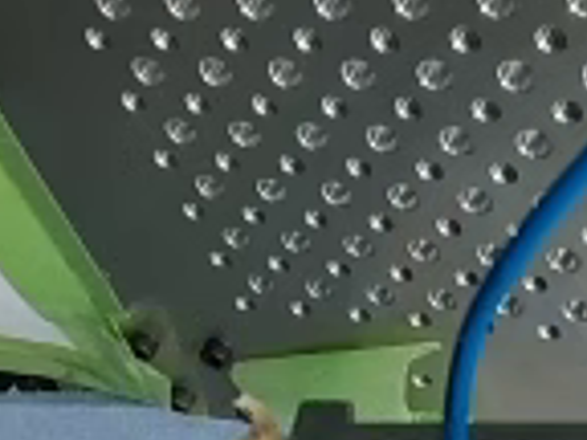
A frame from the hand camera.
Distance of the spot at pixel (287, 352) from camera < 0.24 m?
No
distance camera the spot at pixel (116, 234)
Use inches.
15.4 in from the camera.
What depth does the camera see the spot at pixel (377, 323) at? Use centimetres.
36.9 cm, roughly.
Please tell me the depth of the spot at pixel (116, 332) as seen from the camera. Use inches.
Roughly 17.1 in from the viewpoint.
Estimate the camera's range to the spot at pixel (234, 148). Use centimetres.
I'd say 33.7 cm.
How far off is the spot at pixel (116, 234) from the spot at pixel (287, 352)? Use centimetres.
They're about 6.5 cm apart.
